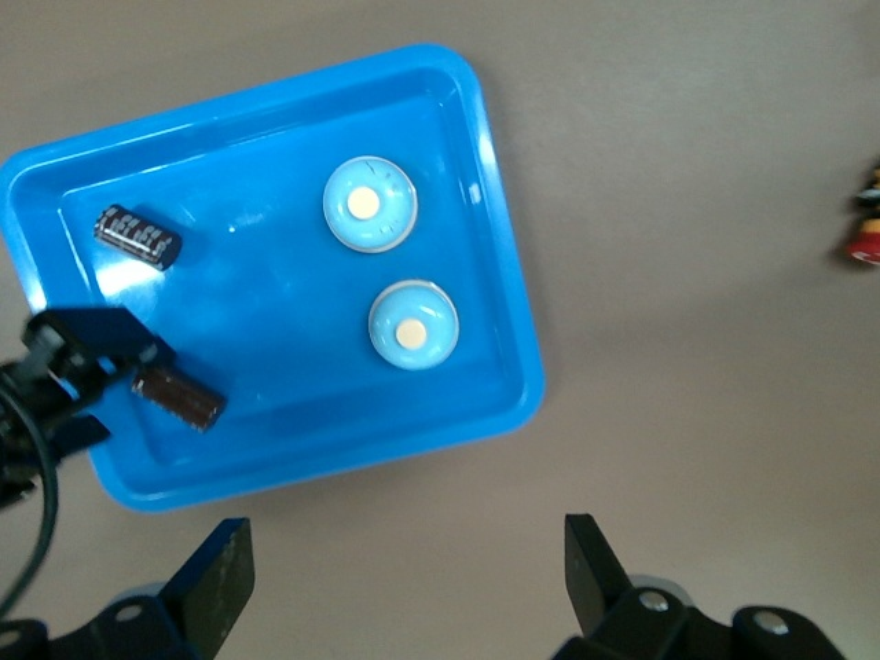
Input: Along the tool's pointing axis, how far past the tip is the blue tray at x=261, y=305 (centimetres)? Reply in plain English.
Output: Looks like 23.3 centimeters.
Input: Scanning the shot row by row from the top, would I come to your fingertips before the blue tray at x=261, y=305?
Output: No.
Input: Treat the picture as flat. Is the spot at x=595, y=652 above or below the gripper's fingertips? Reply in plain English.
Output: The spot at x=595, y=652 appears below the gripper's fingertips in the picture.
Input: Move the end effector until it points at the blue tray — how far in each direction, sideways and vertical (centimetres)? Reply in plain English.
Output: 11.9 centimeters left and 5.2 centimeters up to line up with the blue tray.
